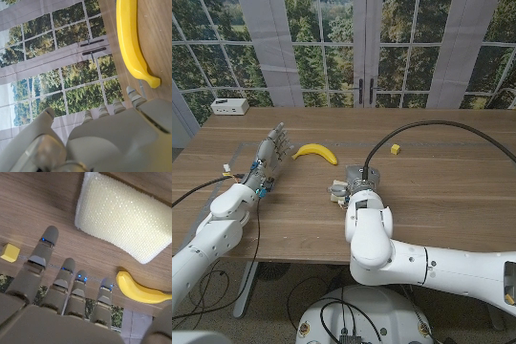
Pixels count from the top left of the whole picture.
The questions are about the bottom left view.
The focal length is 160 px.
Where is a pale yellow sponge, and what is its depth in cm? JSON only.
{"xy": [128, 222], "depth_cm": 15.9}
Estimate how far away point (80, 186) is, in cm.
15.8
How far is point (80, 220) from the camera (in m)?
0.18
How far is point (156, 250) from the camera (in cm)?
18.3
